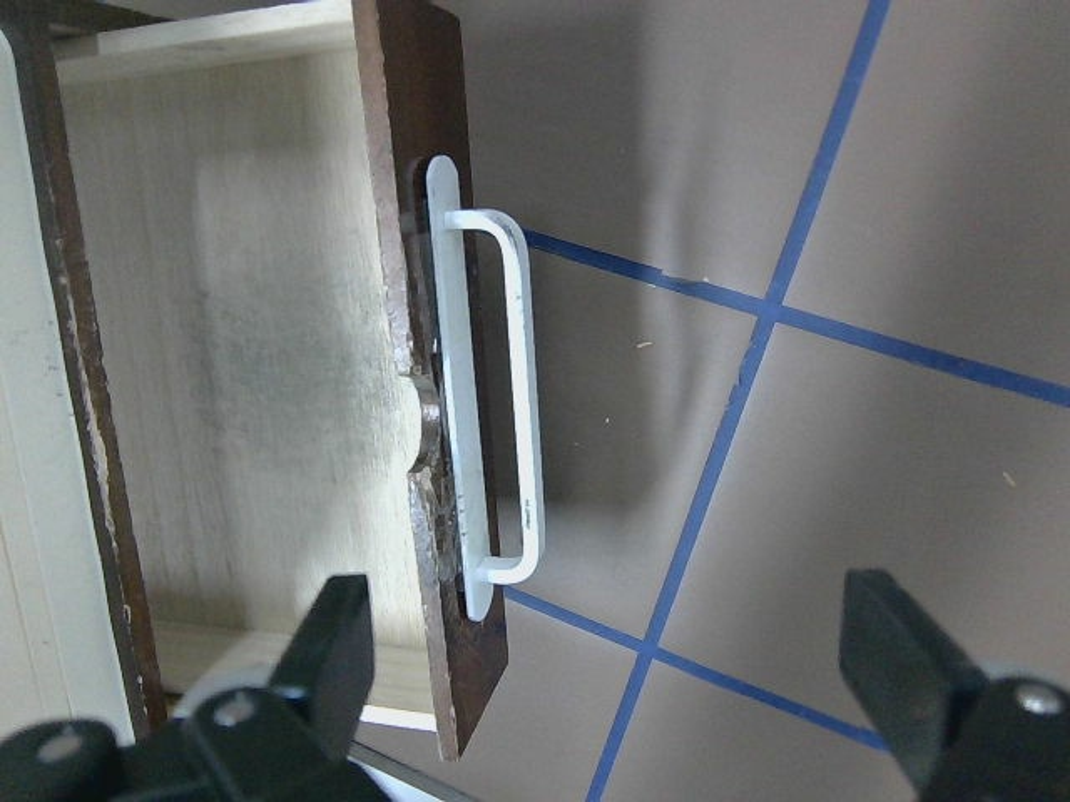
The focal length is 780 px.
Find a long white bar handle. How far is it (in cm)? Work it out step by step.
Position in the image: (485, 568)
Edge pixels: (476, 210), (508, 584)
Size in pixels = √((508 − 476)² + (584 − 210)²) = 375 px
Physical size ≈ 16.4 cm
Distance = focal length × physical size ÷ size in pixels = 780 × 16.4 ÷ 375 = 34.1 cm
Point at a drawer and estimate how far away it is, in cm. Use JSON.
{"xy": [251, 321], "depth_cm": 39.2}
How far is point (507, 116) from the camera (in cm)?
44.6
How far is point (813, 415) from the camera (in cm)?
43.7
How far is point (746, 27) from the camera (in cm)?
39.3
